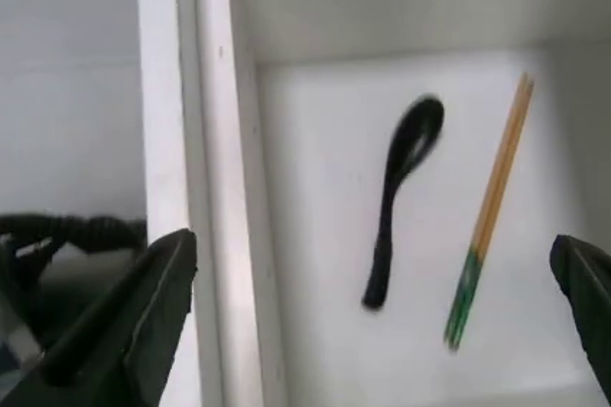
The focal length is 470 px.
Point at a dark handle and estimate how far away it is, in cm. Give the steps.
Location: (377, 287)
Endpoints: (371, 309), (389, 235)
Span in the image = √((389 - 371)² + (309 - 235)²) = 76 px
Physical span ≈ 5.4 cm
Depth = focal length · physical span / span in the image = 470 · 5.4 / 76 = 33.4 cm
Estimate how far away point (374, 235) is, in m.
0.340
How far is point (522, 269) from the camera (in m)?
0.332
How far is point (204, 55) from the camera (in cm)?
25.6
